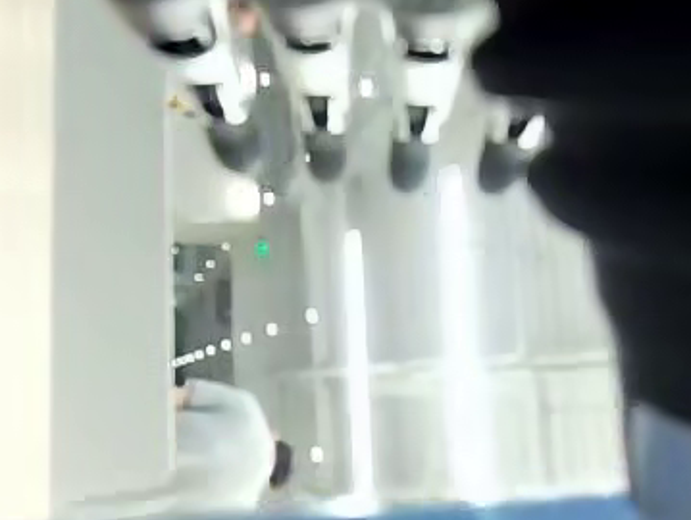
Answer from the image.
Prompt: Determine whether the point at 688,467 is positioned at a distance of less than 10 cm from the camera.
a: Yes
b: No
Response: a

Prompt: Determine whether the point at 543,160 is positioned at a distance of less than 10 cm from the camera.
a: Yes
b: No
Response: a

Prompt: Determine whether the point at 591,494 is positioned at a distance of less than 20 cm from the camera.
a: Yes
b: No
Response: a

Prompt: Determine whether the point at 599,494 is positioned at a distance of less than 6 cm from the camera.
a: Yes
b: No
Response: b

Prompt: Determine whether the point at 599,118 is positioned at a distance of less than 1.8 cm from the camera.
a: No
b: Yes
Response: a

